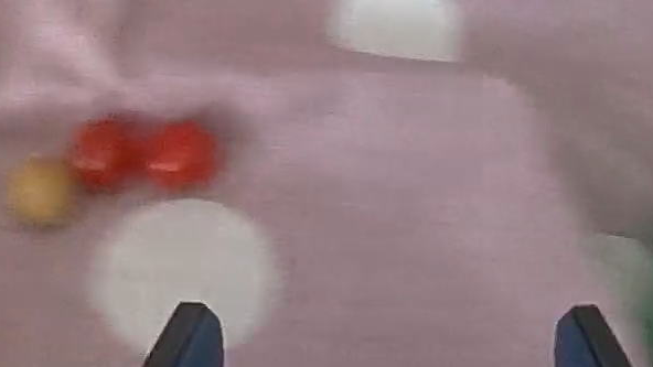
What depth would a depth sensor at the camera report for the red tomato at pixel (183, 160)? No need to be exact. 0.26 m
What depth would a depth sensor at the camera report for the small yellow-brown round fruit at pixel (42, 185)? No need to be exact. 0.23 m
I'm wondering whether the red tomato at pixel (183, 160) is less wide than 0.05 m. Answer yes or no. yes
